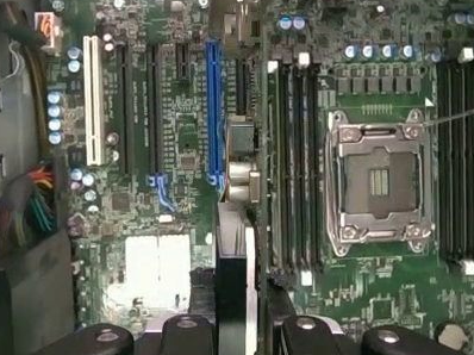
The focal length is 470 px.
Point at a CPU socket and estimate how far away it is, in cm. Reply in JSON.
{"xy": [376, 162], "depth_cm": 33.0}
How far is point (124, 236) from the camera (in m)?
0.327
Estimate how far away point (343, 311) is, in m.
0.335
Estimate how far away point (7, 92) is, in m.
0.278
